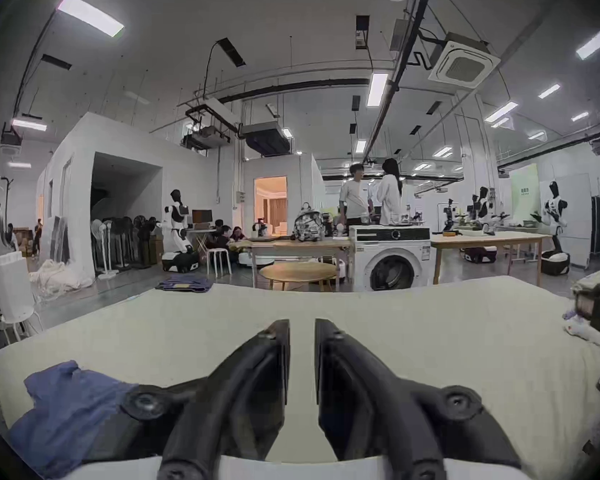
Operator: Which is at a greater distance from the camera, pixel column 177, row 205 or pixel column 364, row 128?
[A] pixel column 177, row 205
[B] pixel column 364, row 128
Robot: [B]
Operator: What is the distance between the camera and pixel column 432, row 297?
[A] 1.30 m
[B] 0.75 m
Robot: [B]
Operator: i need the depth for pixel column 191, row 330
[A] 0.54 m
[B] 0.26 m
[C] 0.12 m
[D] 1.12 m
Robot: [A]
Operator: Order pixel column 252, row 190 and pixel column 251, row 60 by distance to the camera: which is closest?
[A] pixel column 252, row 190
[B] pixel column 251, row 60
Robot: [B]
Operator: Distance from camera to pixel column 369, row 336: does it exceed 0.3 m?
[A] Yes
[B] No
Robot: [A]
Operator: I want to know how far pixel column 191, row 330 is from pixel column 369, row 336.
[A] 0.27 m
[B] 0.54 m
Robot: [B]
